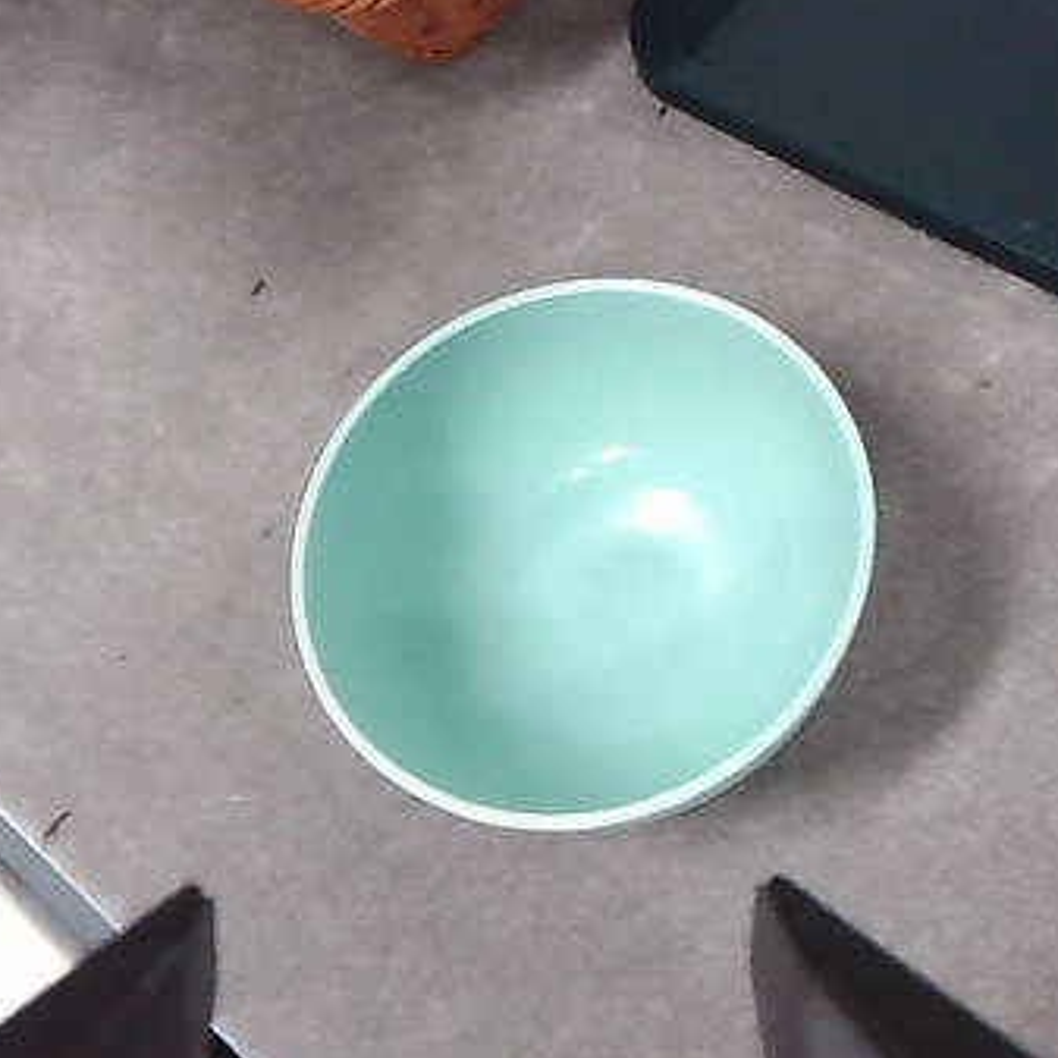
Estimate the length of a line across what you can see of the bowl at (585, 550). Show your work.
Physical size ≈ 12.0 cm
Edges: (290, 557), (877, 557)
Size in pixels = 877 - 290 = 587 px
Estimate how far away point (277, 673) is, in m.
0.357
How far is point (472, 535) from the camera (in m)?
0.336
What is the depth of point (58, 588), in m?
0.386
